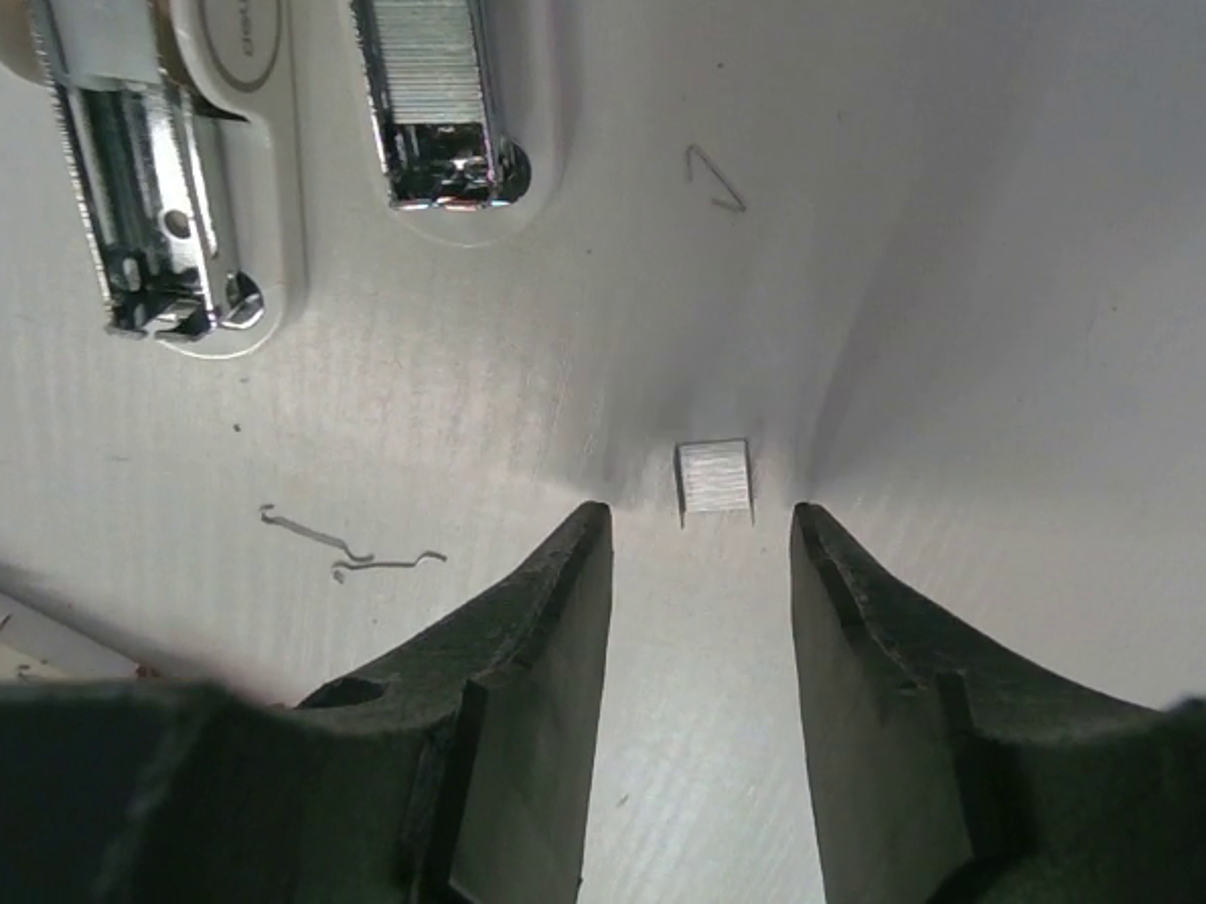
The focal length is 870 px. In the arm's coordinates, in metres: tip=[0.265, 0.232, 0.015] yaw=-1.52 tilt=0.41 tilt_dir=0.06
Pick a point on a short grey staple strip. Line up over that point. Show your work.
Short grey staple strip: pixel (716, 479)
Where the gripper would land: (700, 495)
Error right in the image ≈ 0.003 m
Error up in the image ≈ 0.004 m
Image right, in the arm's axes = (cos(yaw), sin(yaw)) = (cos(-1.52), sin(-1.52)) = (0.051, -0.999)
Image up, in the arm's axes = (-sin(yaw), cos(yaw)) = (0.999, 0.051)
Move = error right * image right + error up * image up = 0.003 * (0.051, -0.999) + 0.004 * (0.999, 0.051) = (0.004, -0.003) m
Goal = tip + move = (0.265, 0.232) + (0.004, -0.003) = (0.269, 0.229) m
Distance to move = sqrt(0.004^2 + (-0.003)^2) = 0.005 m
Lined up before moving (within 0.02 m)? 0.005 < 0.02, so yes
